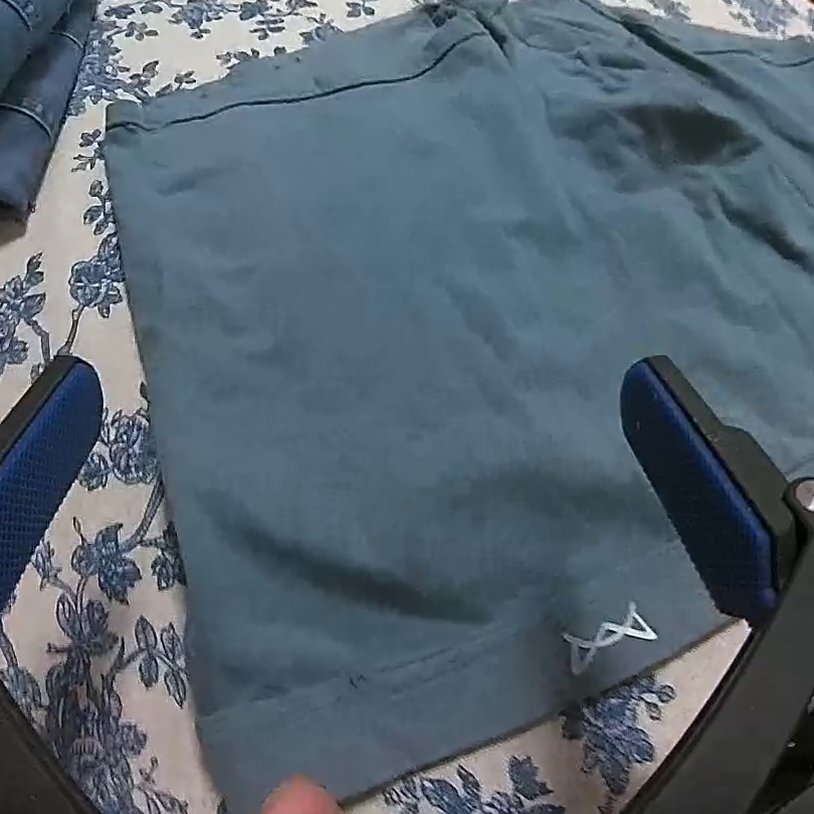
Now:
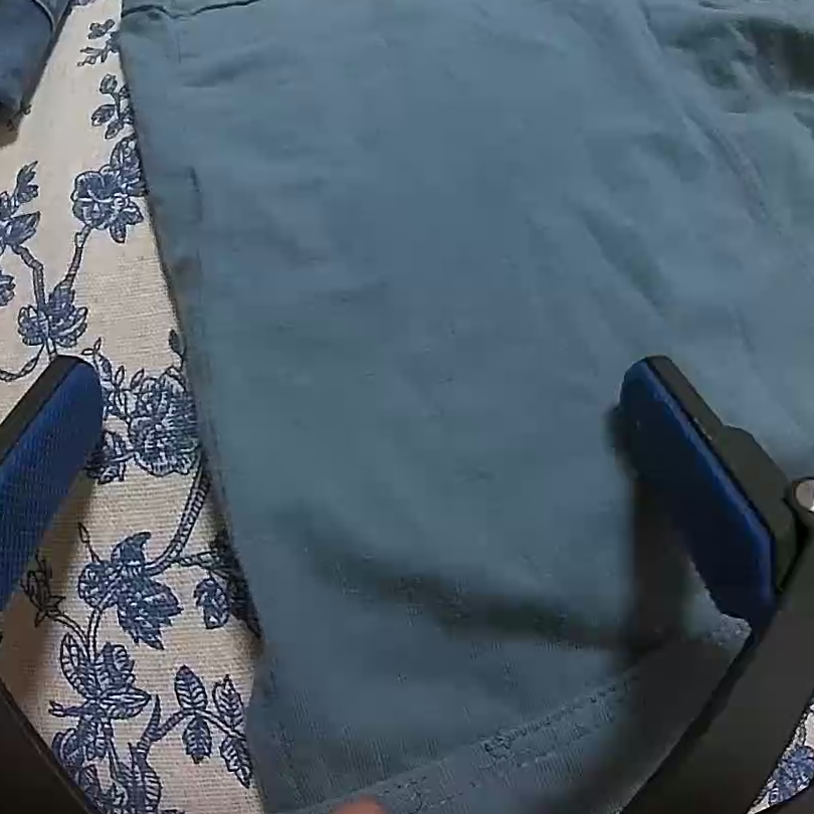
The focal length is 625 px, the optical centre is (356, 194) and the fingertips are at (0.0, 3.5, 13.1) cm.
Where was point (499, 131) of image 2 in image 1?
[397, 224]
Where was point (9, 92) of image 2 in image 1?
[17, 197]
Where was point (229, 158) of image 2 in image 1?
[186, 251]
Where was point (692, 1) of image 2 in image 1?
[594, 87]
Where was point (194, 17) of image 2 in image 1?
[164, 130]
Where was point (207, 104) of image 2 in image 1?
[171, 207]
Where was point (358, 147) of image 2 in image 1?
[289, 239]
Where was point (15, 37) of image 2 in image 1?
[21, 149]
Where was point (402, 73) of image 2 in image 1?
[329, 174]
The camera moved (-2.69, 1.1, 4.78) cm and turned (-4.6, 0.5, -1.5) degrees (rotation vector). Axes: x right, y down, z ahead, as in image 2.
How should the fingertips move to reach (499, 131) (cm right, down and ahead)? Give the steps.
Match in image 1: (397, 224)
Lens distortion: small
Without the rotation = (397, 224) rotated by (4.6, -0.5, 1.5) degrees = (391, 175)
Disparity in x = 391 − 499 = -108 px
Pixels from centre = 391 − 356 = 35 px
Depth = (focal length × move right − pixels from centre × move ahead) ÷ disparity = (625 × (-2.69) − 35 × 4.78) ÷ (-108) = (-1681.25 − 167.3) ÷ (-108) = -1848.55 ÷ (-108) = 17.1 cm
Right of the camera = (x − centre x) × depth ÷ focal length = (499 − 356) × 17.1 ÷ 625 = 3.9 cm
Down from the camera = (y − centre y) × depth ÷ focal length = (131 − 194) × 17.1 ÷ 625 = -1.7 cm
Offset = (right, down, depth) − fingertips = (3.9, -1.7, 17.1) − (0.0, 3.5, 13.1) = (3.9, -5.2, 4.0) cm
Would the fingertips close on that exact spot? no
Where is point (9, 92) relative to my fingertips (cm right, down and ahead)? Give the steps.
Match in image 1: (17, 197)
Lens distortion: too large to triangulate
Depth by eye ≈ 16.3 cm
Right of the camera ≈ -10.3 cm
Down from the camera ≈ -3.0 cm
Offset = (right, down, depth) − fingertips = (-10.3, -3.0, 16.3) − (0.0, 3.5, 13.1) = (-10.3, -6.5, 3.2) cm
Would the fingertips close on that exact spot? no
